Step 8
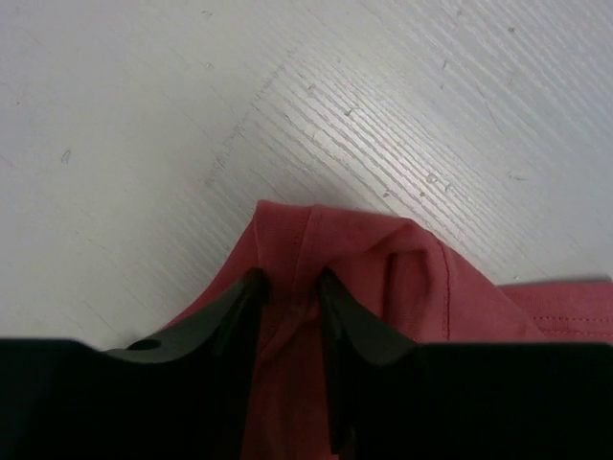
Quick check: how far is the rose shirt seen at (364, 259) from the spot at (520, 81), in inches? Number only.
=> 3.5
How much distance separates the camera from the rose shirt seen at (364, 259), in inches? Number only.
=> 5.4
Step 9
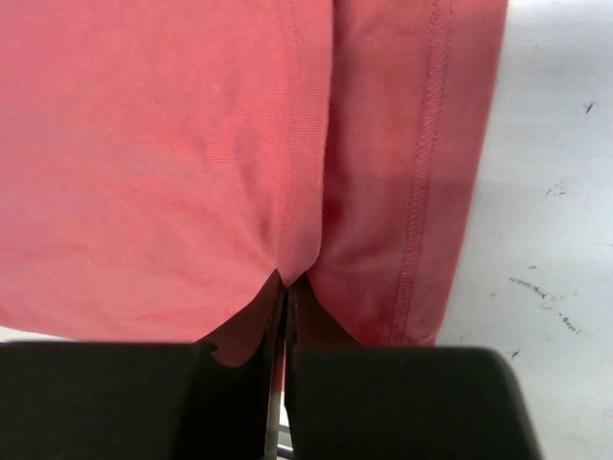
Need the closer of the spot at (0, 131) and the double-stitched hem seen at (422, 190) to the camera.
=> double-stitched hem seen at (422, 190)
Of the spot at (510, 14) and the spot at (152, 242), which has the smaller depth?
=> spot at (510, 14)
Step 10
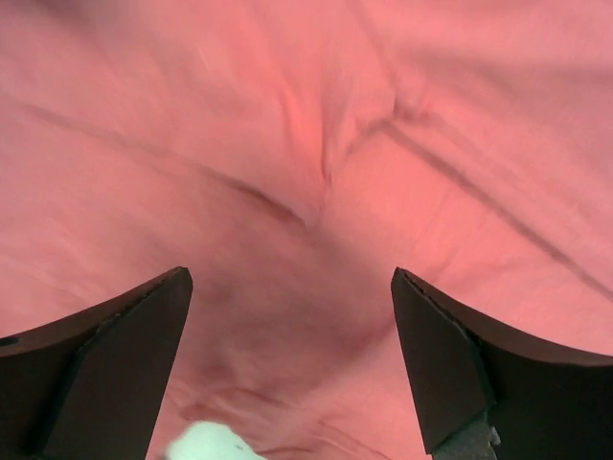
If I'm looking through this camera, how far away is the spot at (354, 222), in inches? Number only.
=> 8.6
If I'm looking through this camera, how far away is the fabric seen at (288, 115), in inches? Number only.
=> 8.1
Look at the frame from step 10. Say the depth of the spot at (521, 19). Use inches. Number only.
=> 7.6
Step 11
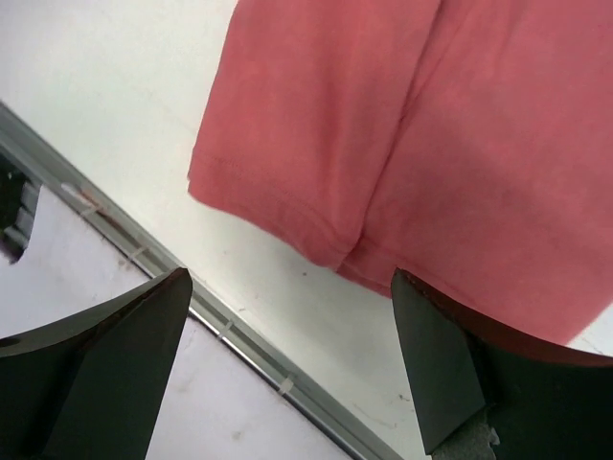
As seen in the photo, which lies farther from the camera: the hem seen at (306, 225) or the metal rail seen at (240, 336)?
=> metal rail
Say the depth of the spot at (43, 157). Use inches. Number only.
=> 11.7
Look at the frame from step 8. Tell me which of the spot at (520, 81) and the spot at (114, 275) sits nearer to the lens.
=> spot at (520, 81)
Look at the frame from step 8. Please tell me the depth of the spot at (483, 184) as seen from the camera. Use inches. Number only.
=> 5.7
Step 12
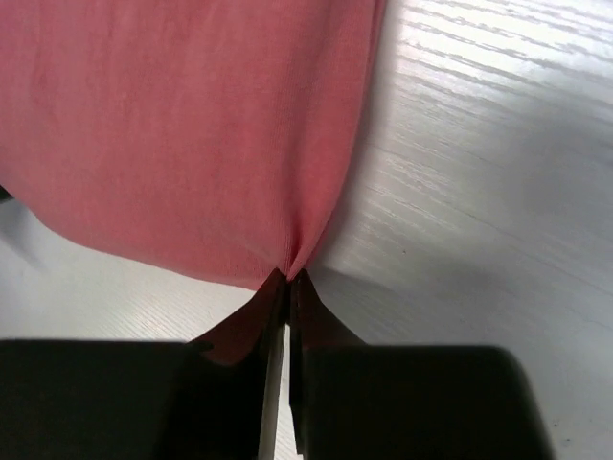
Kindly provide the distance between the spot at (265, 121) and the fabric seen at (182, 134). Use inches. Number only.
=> 1.6
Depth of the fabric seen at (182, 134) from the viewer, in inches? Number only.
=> 6.0
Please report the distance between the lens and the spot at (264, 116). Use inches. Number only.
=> 5.2
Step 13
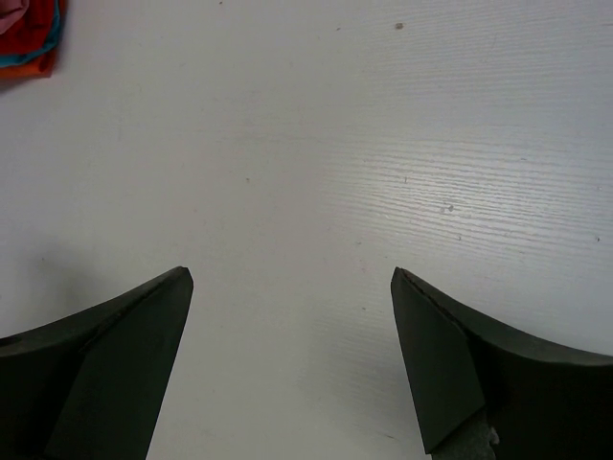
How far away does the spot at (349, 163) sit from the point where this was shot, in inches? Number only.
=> 12.4
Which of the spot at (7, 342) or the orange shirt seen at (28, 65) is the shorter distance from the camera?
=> spot at (7, 342)
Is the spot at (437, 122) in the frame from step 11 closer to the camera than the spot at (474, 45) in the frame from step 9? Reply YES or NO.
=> NO
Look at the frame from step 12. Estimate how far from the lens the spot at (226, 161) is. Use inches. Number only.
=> 5.7
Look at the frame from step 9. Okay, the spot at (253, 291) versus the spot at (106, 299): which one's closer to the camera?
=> spot at (253, 291)
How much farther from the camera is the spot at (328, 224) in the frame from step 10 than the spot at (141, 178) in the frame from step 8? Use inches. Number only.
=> 2.5
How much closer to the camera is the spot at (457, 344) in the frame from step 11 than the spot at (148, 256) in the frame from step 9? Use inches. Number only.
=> 4.0
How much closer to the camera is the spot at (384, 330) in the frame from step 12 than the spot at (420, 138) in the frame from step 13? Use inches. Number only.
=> 5.8
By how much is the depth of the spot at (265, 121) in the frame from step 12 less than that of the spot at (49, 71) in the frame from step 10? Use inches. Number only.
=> 2.9
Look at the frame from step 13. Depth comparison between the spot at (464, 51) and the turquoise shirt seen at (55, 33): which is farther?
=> turquoise shirt seen at (55, 33)
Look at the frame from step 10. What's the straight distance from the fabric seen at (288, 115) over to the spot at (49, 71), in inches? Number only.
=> 5.3
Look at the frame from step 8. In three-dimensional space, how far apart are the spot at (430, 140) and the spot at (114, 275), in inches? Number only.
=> 5.6
